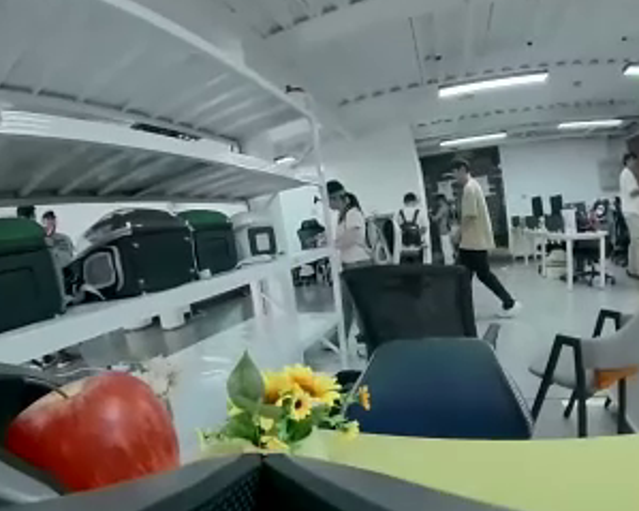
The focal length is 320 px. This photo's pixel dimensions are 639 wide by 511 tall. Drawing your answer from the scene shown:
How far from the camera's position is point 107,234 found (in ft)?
2.481

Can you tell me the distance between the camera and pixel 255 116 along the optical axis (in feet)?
5.989

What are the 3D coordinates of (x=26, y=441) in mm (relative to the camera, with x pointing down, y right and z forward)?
(73, -117, 84)

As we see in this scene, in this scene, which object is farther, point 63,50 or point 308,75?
point 308,75

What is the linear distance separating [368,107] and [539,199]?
335.3 centimetres

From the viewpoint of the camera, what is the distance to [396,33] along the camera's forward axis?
113.60 inches

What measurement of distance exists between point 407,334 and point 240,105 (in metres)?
1.389

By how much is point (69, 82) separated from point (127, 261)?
2.710 feet

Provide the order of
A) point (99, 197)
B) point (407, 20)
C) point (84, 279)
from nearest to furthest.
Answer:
point (84, 279) → point (99, 197) → point (407, 20)

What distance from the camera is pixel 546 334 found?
9.074ft

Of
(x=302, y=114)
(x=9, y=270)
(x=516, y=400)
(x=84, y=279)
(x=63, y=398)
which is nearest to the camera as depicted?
(x=63, y=398)

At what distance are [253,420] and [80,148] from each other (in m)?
0.743

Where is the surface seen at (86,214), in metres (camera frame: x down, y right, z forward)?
(-0.655, -3.182, 3.789)

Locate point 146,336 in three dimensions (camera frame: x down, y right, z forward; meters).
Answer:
(0.979, -2.124, 3.523)

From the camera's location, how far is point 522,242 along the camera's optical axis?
18.432 ft

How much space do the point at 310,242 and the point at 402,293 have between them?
469.7 centimetres

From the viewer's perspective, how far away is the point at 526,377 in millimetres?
2113

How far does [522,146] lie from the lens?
5.578 meters

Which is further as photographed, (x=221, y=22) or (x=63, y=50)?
(x=221, y=22)

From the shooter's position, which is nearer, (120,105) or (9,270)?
(9,270)

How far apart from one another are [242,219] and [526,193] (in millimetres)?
5936

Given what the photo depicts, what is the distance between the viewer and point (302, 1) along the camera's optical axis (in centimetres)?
225.0

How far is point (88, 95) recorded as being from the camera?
107.7cm
